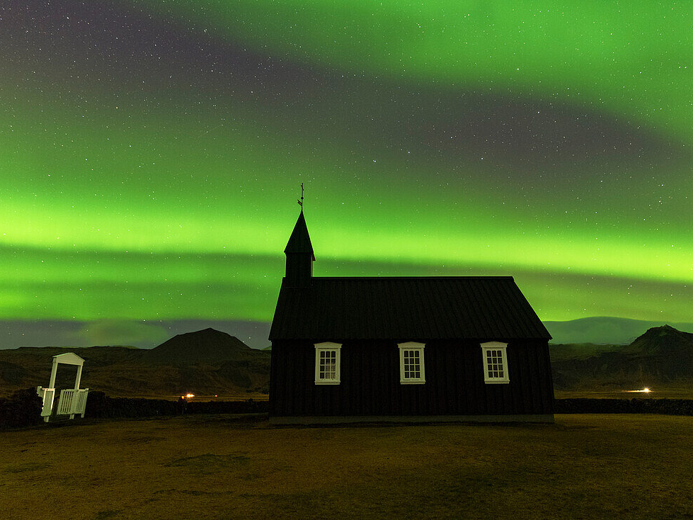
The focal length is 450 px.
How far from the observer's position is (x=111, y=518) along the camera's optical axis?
7.15 m

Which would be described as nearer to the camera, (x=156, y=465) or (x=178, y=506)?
(x=178, y=506)

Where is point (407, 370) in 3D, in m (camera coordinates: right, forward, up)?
(2.85, 20.89, -5.15)

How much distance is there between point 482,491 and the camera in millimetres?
8583

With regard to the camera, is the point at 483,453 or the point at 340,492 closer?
the point at 340,492

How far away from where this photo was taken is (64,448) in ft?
46.6

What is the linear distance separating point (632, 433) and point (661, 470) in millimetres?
7242

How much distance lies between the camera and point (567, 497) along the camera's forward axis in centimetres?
818

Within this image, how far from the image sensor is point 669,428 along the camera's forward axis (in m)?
18.0

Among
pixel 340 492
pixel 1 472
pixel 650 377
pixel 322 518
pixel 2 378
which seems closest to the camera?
pixel 322 518

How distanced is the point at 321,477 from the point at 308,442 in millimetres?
5262

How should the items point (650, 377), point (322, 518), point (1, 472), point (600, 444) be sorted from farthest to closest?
point (650, 377) > point (600, 444) > point (1, 472) > point (322, 518)

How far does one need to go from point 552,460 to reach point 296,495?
22.6 ft

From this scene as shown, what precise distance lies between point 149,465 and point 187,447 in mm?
2879

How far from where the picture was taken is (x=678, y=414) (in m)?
26.4

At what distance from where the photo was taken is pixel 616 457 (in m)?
11.9

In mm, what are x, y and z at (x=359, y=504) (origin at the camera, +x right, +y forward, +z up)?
(241, 7850, -4266)

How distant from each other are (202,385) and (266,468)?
172 ft

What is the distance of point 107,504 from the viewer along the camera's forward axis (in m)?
7.94

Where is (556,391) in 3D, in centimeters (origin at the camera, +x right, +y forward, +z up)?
(3022, 6406, -1900)

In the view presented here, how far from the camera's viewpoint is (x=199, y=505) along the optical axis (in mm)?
7858

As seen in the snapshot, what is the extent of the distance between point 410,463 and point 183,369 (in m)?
57.8

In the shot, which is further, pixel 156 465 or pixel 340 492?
pixel 156 465
